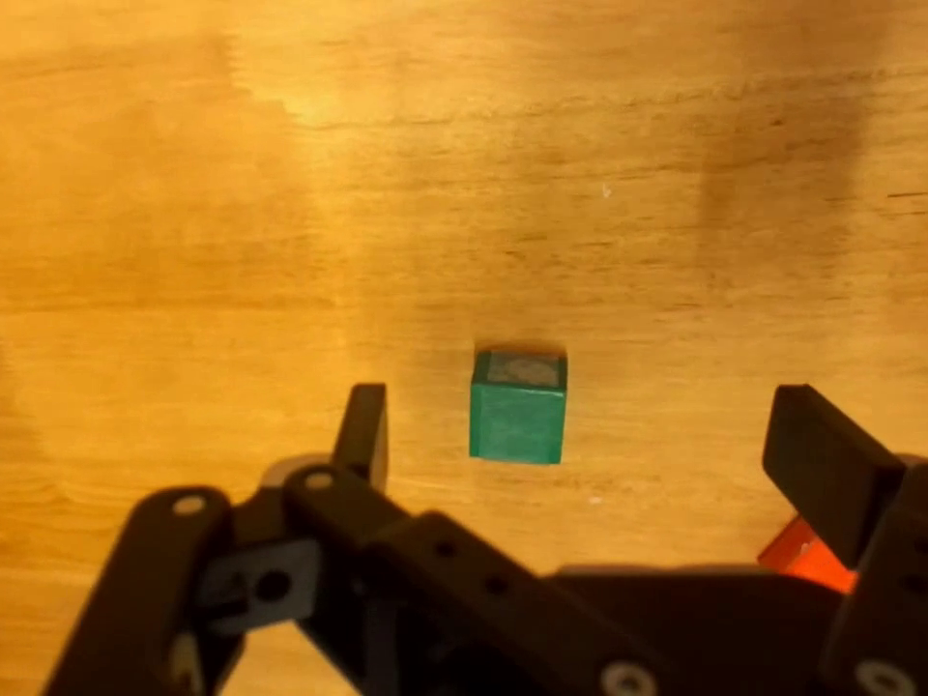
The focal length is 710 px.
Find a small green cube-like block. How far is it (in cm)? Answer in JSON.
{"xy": [518, 411], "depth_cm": 24.8}
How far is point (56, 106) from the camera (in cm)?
24.9
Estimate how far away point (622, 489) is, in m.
0.287
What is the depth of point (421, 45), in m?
0.223
